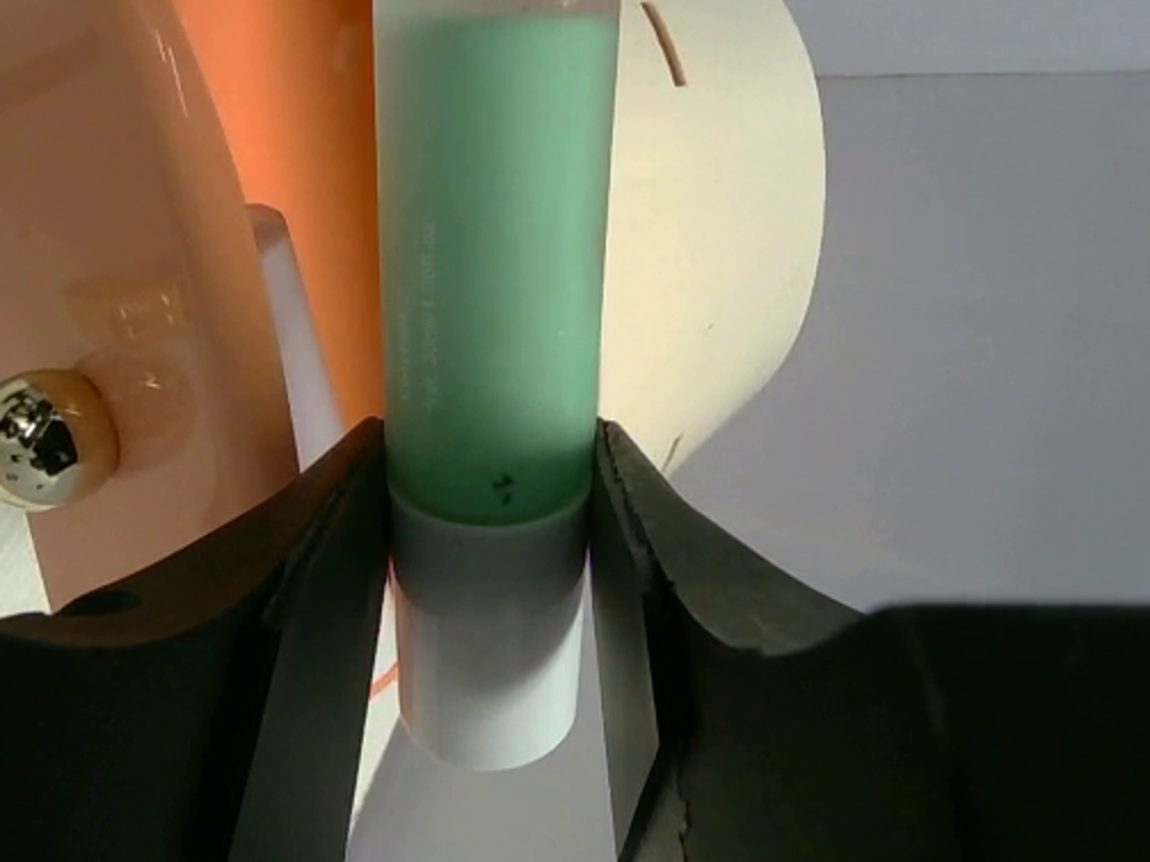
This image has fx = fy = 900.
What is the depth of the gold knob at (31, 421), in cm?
14.0
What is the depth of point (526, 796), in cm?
52.3
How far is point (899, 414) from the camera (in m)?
0.545
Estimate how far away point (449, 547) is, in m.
0.128
